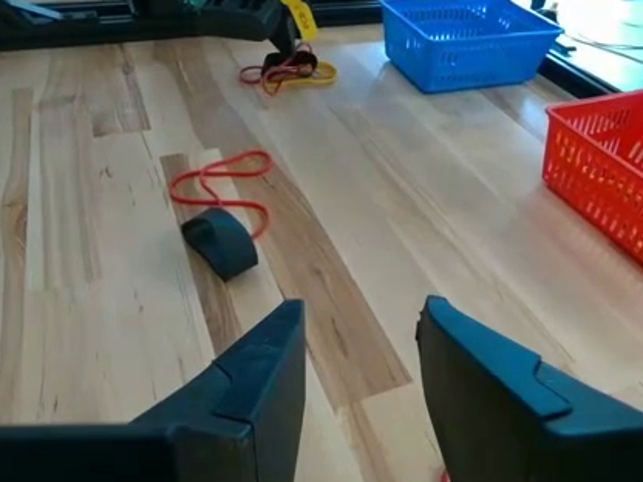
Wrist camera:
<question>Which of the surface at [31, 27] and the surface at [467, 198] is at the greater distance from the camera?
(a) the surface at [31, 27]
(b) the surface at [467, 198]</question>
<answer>a</answer>
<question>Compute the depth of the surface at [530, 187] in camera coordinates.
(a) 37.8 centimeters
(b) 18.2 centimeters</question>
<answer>a</answer>
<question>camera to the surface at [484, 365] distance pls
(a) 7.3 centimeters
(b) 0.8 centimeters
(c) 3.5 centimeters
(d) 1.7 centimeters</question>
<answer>a</answer>
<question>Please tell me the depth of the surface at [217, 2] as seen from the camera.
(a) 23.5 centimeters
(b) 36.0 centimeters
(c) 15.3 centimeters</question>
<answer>b</answer>
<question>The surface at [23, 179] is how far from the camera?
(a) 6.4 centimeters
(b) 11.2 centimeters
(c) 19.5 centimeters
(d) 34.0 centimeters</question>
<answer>d</answer>
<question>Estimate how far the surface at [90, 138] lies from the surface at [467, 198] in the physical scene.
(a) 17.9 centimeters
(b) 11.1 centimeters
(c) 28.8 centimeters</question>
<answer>c</answer>
